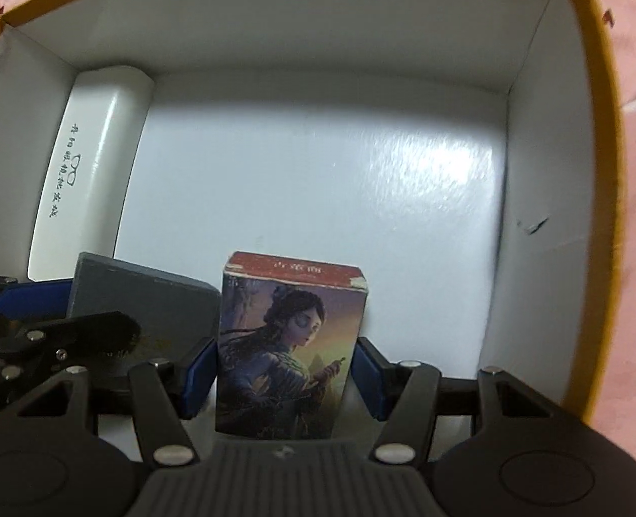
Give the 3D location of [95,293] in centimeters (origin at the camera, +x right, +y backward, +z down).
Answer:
(-10.5, -15.7, 1.7)

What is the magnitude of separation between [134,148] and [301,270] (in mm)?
158

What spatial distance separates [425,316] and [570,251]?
8.9cm

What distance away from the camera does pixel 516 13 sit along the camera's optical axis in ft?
0.357

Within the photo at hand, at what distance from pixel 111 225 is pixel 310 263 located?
0.145 meters

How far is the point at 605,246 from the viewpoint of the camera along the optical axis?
85 mm

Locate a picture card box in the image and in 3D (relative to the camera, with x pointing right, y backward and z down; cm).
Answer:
[292, 335], at (-0.9, -12.7, 2.6)

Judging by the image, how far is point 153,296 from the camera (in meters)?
0.166

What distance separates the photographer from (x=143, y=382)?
81 millimetres

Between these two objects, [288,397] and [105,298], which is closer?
[288,397]

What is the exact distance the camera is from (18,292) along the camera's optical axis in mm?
137

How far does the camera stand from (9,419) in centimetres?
5.0

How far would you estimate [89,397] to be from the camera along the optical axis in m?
0.068

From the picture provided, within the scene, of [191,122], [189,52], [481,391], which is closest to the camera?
[481,391]

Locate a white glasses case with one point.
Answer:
(90, 168)

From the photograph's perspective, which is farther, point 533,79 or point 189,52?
point 189,52

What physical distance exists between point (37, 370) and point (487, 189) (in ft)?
0.705

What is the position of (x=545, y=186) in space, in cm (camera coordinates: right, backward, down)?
(9.3, -13.1, -2.9)

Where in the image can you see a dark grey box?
(140, 305)

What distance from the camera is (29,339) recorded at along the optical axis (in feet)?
0.342
